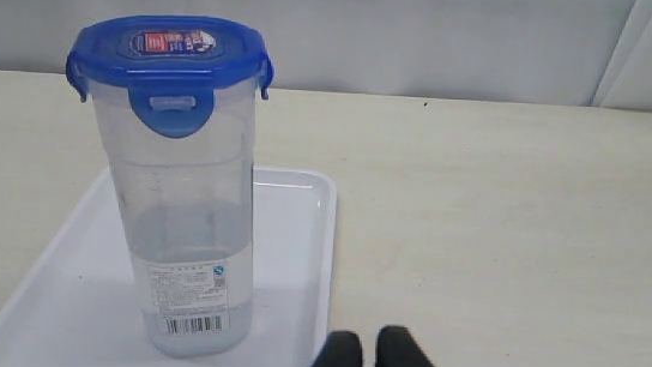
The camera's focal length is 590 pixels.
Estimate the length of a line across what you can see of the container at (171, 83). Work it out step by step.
True span ≈ 19.4 cm
Opposite edges: (152, 15), (249, 328)
Span in pixels = √((249 − 152)² + (328 − 15)²) = 328 px
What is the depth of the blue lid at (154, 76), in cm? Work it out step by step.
True span ≈ 9.0 cm
Opposite edges: (66, 76), (272, 76)
Span in pixels = 272 − 66 = 206 px
Depth = focal length × true span / span in pixels = 590 × 9.0 / 206 = 25.8 cm
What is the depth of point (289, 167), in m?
0.564
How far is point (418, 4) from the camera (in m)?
0.656
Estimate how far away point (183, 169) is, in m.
0.280
